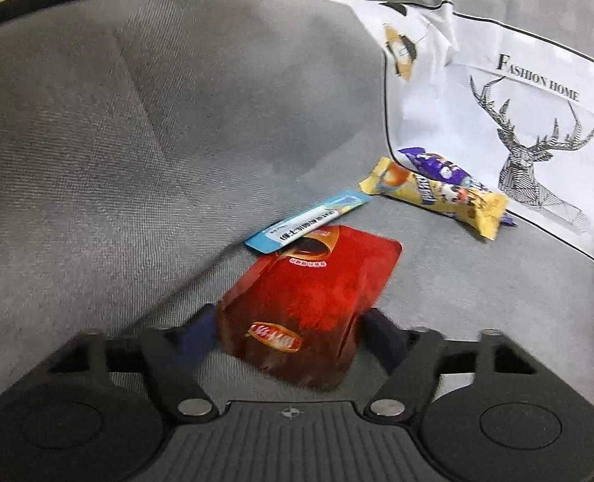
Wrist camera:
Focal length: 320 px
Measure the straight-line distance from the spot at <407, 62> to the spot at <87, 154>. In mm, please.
302 millimetres.
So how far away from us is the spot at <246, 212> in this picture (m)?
0.202 metres.
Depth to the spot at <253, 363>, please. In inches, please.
5.7 inches.
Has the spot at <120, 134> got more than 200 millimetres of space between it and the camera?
No.
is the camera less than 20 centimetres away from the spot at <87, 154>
Yes.
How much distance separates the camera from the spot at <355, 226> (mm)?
241 millimetres.
